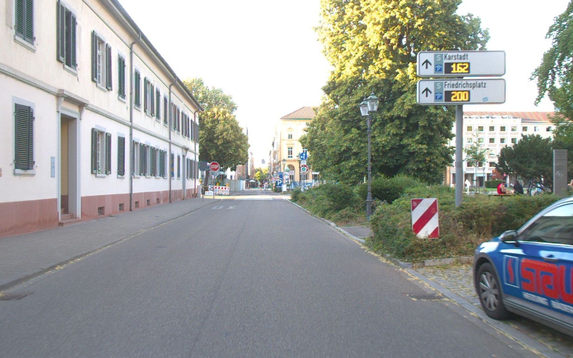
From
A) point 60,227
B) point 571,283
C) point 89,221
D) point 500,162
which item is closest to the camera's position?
point 571,283

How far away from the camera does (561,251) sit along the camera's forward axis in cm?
511

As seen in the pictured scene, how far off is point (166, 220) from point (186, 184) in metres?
23.5

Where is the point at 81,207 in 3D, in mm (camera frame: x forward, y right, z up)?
(19199, -7208, -958)

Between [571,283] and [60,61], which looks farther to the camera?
[60,61]

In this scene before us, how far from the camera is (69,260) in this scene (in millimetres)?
10960

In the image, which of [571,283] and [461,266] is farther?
[461,266]

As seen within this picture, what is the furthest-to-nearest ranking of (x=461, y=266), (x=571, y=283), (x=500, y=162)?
1. (x=500, y=162)
2. (x=461, y=266)
3. (x=571, y=283)

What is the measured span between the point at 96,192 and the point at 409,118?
2661 cm

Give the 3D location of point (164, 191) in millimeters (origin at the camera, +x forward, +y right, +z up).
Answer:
(35535, -7932, -778)

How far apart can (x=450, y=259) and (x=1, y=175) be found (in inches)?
418

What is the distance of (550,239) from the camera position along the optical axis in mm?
5630

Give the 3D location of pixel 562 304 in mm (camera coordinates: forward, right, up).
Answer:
(5012, 2513, -1090)

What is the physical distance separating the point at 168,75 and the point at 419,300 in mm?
31294

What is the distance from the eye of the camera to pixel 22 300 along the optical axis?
7.75m

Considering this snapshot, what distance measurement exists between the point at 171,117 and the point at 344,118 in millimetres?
13172

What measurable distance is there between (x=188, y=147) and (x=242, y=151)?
24831 mm

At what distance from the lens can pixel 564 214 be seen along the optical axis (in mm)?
5384

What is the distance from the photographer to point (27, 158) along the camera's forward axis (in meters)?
14.6

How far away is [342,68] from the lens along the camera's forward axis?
149 ft

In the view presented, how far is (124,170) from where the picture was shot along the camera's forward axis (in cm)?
2480

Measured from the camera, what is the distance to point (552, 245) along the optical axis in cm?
530

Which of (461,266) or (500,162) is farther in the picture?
(500,162)
